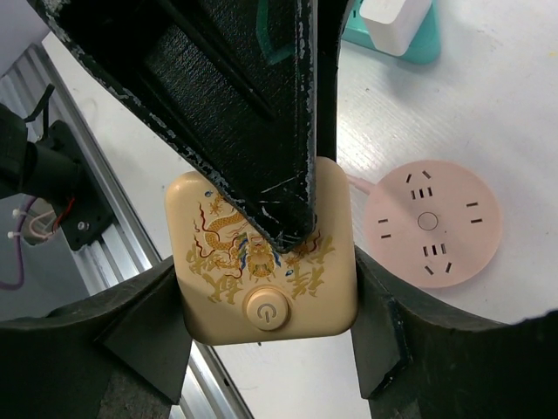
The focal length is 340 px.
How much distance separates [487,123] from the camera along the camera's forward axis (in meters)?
0.291

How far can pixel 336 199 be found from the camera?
0.333 feet

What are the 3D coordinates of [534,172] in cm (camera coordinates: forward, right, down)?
(27.0, 19.8, -2.8)

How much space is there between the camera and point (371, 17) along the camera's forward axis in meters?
0.261

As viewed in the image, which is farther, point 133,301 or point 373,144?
point 373,144

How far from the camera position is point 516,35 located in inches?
11.73

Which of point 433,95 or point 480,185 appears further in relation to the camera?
point 433,95

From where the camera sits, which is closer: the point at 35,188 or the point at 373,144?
the point at 373,144

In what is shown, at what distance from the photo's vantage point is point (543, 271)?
0.253m

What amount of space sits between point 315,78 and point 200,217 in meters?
0.051

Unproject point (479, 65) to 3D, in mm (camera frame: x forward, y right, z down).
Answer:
(304, 174, -127)

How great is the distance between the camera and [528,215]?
10.42 inches

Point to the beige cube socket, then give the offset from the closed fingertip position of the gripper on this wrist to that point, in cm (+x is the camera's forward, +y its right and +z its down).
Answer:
[262, 263], offset (-4.7, -0.2, -0.2)

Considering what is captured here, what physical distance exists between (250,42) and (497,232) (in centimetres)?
23.6

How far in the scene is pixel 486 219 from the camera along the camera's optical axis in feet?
0.818

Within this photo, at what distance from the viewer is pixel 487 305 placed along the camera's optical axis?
10.27 inches

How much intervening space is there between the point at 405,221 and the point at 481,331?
0.238m

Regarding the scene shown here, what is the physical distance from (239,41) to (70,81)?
1.846ft
